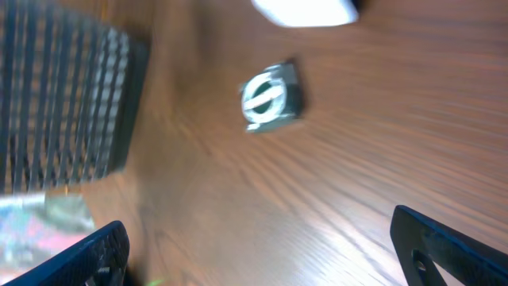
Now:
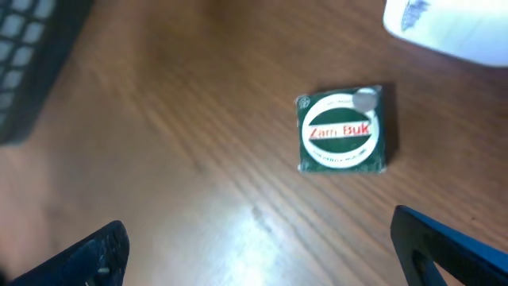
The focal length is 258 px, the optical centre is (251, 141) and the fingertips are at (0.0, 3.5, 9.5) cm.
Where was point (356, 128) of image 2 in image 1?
[274, 92]
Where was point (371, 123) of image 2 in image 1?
[282, 86]
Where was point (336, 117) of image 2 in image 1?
[262, 89]
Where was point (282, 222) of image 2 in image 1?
[256, 174]
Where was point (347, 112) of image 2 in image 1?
[267, 84]
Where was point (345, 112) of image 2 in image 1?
[266, 85]
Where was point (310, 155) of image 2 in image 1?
[252, 119]
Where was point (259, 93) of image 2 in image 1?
[230, 91]
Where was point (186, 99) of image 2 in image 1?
[197, 109]
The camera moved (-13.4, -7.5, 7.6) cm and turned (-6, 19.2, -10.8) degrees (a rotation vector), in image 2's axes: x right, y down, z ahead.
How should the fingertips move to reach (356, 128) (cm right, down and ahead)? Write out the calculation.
Same point in image 1: (274, 92)
Lens distortion: small
Without the rotation = (274, 92) rotated by (6, -19.2, 10.8) degrees = (198, 59)
Parallax in x = 198 - 356 = -158 px
Pixels from centre = 198 - 251 = -53 px
Depth = (focal length × move right - pixels from centre × move ahead) / parallax = (258 × (-13.4) - (-53) × 7.6) / (-158) = (-3457.2 - (-402.8)) / (-158) = -3054.4 / (-158) = 19.3 cm
Right of the camera = (x - centre x) × depth / focal length = (356 - 251) × 19.3 / 258 = 7.9 cm
Down from the camera = (y - centre y) × depth / focal length = (128 - 141) × 19.3 / 258 = -1.0 cm
From the fingertips = (right, down, depth) - fingertips = (7.9, -1.0, 19.3) - (0.0, 3.5, 9.5) = (7.9, -4.5, 9.8) cm
Is that point where the fingertips would close? no
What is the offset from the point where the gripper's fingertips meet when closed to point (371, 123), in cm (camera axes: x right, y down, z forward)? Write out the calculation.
Same point in image 1: (282, 86)
Lens distortion: small
Without the rotation = (282, 86) rotated by (6, -19.2, 10.8) degrees = (208, 55)
Parallax in x = 208 - 371 = -163 px
Pixels from centre = 208 - 251 = -43 px
Depth = (focal length × move right - pixels from centre × move ahead) / parallax = (258 × (-13.4) - (-43) × 7.6) / (-163) = (-3457.2 - (-326.8)) / (-163) = -3130.4 / (-163) = 19.2 cm
Right of the camera = (x - centre x) × depth / focal length = (371 - 251) × 19.2 / 258 = 8.9 cm
Down from the camera = (y - centre y) × depth / focal length = (123 - 141) × 19.2 / 258 = -1.3 cm
From the fingertips = (right, down, depth) - fingertips = (8.9, -1.3, 19.2) - (0.0, 3.5, 9.5) = (8.9, -4.8, 9.7) cm
Is that point where the fingertips would close? no
